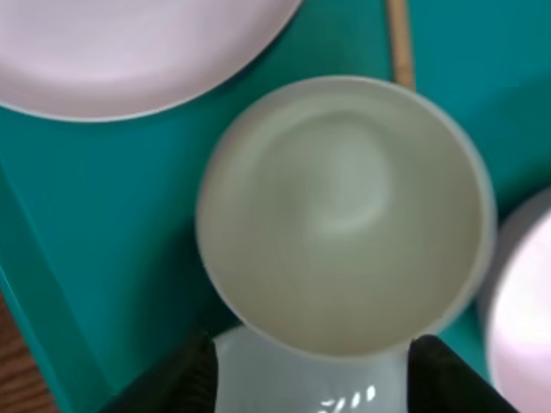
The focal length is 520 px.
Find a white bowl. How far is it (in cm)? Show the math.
Location: (318, 265)
Edges: (198, 217), (493, 217)
Apparent size = 493 − 198 = 295 px
True size ≈ 7.7 cm
Distance from the camera = focal length × true size / apparent size = 520 × 7.7 / 295 = 13.6 cm
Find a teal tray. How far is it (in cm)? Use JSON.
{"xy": [73, 192], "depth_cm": 22.3}
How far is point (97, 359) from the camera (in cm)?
23.2
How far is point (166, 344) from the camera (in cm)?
23.2
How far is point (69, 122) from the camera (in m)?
0.219
